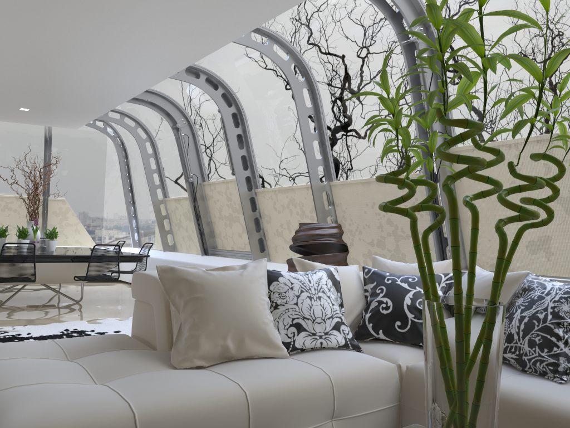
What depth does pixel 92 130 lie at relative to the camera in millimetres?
9977

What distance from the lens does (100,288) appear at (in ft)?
30.2

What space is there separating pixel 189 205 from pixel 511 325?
6791 mm

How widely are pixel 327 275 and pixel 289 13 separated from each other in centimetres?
299

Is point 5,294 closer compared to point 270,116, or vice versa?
point 270,116

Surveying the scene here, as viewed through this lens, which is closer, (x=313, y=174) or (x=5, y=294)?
(x=313, y=174)

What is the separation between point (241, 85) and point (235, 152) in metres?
0.90

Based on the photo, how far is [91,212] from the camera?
416 inches

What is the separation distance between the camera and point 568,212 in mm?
3721

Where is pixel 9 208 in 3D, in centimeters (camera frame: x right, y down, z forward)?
(-552, -12, 990)

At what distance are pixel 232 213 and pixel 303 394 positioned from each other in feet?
18.1

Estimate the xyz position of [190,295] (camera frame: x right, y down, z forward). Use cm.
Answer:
(-46, 40, 242)

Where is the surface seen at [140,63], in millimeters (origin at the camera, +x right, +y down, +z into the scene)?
(-1564, -1624, 5345)

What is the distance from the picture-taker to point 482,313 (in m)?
1.16

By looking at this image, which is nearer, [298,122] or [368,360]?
[368,360]

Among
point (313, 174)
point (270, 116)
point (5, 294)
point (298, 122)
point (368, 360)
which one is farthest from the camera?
point (5, 294)

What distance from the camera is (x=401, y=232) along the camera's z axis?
504cm

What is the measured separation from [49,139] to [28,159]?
0.59 metres

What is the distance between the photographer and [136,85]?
6.14 m

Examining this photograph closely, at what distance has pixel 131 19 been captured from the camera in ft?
13.9

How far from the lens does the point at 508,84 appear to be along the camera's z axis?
391 cm

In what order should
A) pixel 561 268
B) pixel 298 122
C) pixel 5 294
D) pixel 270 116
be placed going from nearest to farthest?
pixel 561 268, pixel 298 122, pixel 270 116, pixel 5 294

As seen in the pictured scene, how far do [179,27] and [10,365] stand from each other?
10.6 ft
